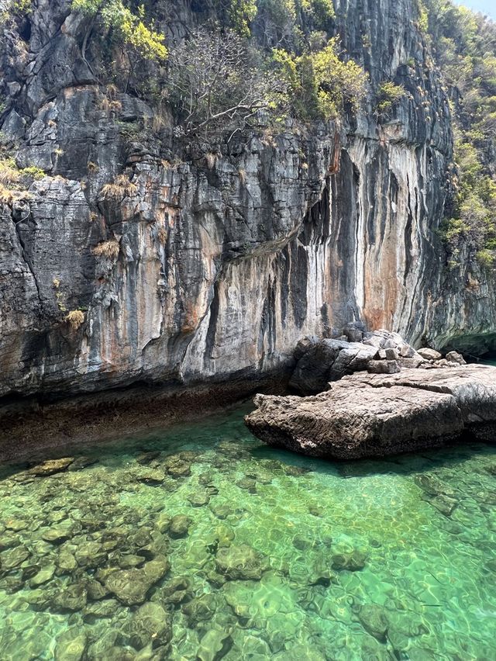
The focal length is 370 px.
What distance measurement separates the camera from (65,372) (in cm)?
830

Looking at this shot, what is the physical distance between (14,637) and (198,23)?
1456 cm

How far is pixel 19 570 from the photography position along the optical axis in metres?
4.91

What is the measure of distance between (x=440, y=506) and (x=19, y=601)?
20.7 feet

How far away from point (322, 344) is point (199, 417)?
15.0ft

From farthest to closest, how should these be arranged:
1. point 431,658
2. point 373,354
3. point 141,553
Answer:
point 373,354 → point 141,553 → point 431,658

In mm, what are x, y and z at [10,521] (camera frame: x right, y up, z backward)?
(-3752, -3017, -5824)

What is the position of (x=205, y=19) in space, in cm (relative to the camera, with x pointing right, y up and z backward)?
(-129, 946, -1123)

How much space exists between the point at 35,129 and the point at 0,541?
8657 mm

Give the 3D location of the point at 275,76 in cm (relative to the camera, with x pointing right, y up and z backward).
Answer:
(82, 759, -1102)

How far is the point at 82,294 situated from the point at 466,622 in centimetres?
851

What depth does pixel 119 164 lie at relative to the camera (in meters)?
8.88

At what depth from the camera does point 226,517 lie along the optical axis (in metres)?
6.02

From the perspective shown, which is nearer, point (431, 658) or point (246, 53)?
point (431, 658)

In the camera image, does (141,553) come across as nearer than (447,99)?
Yes

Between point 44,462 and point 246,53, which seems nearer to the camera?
point 44,462

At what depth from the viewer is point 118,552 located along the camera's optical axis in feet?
17.1

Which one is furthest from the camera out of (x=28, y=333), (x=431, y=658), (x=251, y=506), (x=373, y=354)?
(x=373, y=354)

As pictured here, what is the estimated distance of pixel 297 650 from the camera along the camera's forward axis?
394 cm

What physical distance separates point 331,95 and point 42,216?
971 centimetres

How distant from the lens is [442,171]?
626 inches

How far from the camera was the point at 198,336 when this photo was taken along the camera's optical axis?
10227 mm

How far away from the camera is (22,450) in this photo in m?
8.18
